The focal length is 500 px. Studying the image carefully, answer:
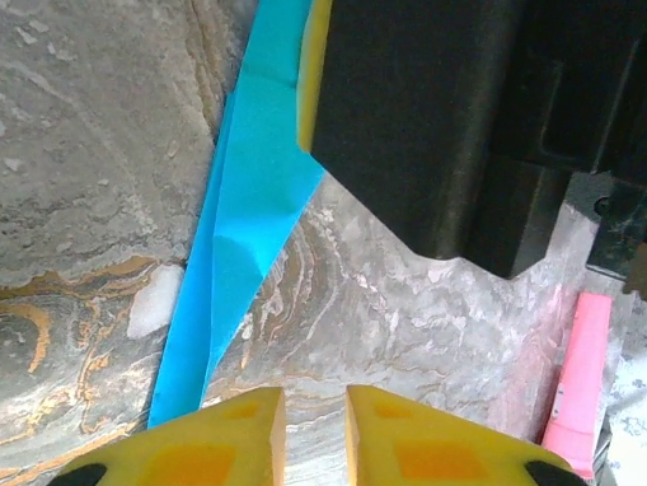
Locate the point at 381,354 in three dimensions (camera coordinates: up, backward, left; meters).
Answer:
(-0.044, -0.201, -0.023)

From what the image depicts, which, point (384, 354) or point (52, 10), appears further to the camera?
point (384, 354)

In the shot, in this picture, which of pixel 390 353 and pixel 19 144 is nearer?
pixel 19 144

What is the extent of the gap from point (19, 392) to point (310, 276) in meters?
0.085

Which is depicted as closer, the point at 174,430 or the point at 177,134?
the point at 174,430

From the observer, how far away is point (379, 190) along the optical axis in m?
0.093

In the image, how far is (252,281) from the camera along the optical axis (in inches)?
5.44

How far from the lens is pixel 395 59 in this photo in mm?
86

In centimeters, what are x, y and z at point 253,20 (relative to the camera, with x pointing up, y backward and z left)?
(5.4, -12.0, 1.7)

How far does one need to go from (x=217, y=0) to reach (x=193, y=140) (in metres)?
0.032

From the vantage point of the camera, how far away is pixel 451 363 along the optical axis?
0.251 metres

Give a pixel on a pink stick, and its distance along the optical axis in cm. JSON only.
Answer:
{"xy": [578, 365], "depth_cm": 37.8}

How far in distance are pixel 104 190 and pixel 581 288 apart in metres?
0.387

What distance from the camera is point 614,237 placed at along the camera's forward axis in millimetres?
107

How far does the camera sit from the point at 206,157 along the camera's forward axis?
0.120 m

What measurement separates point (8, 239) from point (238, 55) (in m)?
0.066

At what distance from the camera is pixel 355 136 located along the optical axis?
95mm

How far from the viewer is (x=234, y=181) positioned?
0.415ft
